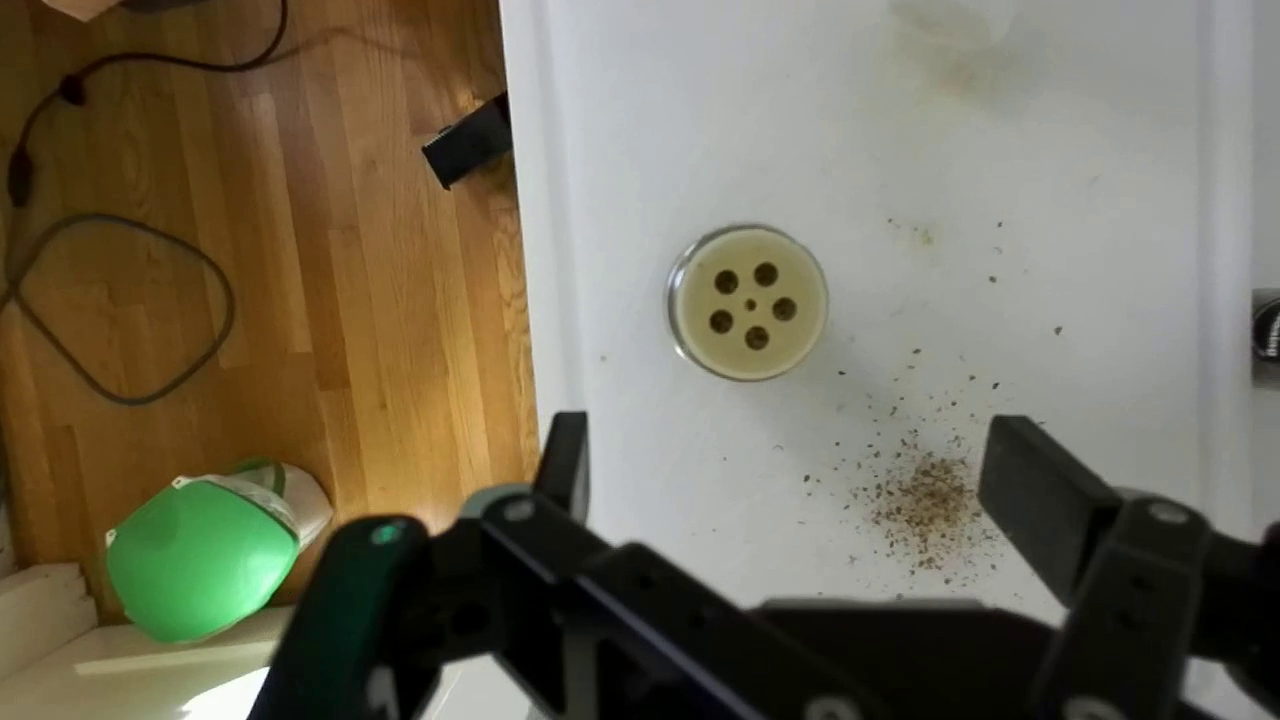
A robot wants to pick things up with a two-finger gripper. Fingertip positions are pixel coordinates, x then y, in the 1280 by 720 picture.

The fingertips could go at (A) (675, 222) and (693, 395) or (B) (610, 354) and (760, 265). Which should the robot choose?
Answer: A

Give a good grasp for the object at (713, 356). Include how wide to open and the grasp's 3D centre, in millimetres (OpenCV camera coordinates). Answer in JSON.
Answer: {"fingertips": [[718, 400], [768, 201]], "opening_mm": 61, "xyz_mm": [29, -18, 218]}

